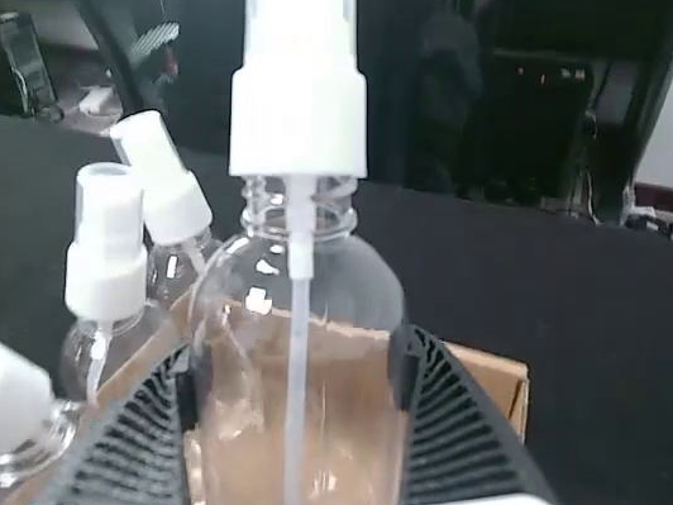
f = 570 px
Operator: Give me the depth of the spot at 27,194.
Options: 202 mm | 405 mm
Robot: 405 mm
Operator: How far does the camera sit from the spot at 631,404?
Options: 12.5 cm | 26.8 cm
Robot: 26.8 cm
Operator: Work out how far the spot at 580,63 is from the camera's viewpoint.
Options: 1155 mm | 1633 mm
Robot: 1633 mm
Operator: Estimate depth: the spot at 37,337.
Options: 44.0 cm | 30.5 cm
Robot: 30.5 cm
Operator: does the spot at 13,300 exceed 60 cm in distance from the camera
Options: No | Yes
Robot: No
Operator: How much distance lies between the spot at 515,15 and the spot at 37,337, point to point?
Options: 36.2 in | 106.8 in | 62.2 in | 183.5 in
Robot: 62.2 in
